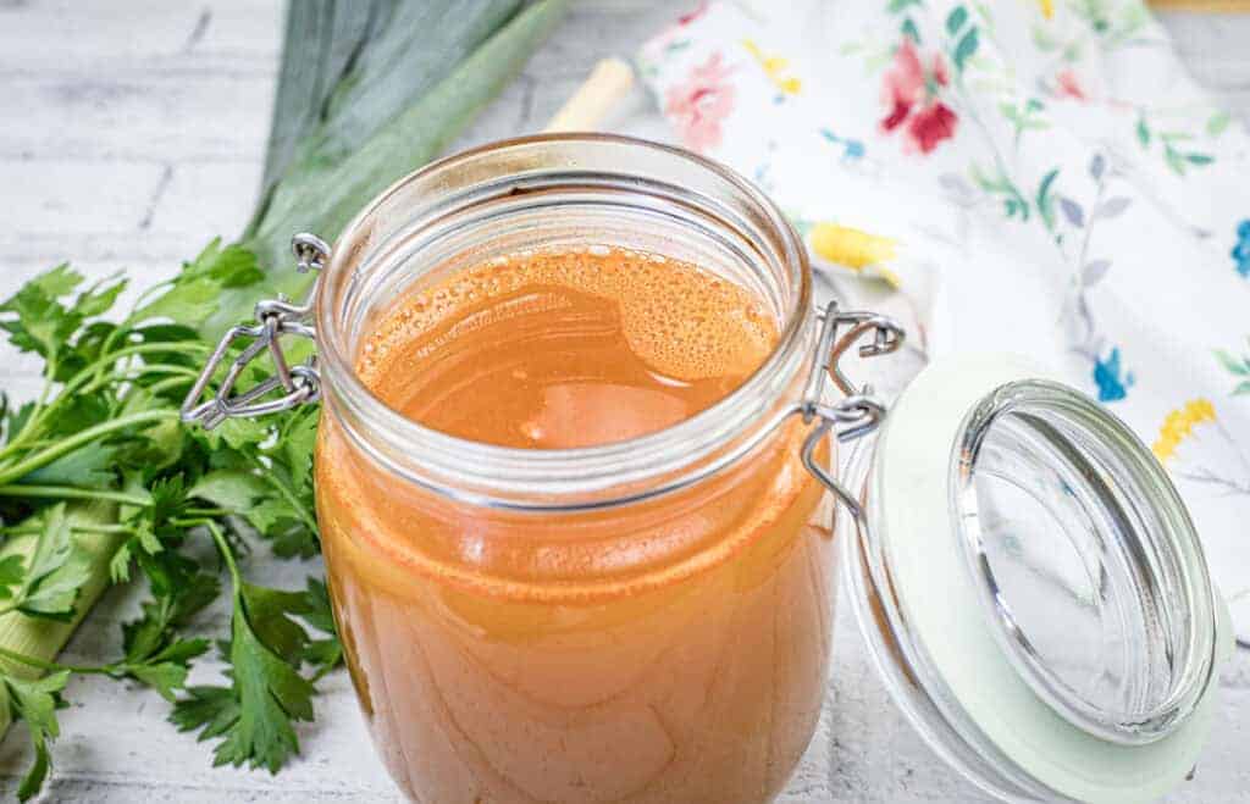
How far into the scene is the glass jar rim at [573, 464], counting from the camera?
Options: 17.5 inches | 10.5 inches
17.5 inches
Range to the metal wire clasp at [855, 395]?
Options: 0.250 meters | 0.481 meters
0.481 meters
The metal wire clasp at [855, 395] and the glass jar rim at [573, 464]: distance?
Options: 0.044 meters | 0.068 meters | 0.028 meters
0.068 meters
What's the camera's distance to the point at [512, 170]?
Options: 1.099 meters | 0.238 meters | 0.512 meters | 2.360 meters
0.512 meters
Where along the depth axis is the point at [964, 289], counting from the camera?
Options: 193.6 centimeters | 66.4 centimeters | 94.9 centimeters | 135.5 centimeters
66.4 centimeters
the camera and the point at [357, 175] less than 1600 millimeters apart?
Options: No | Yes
Yes
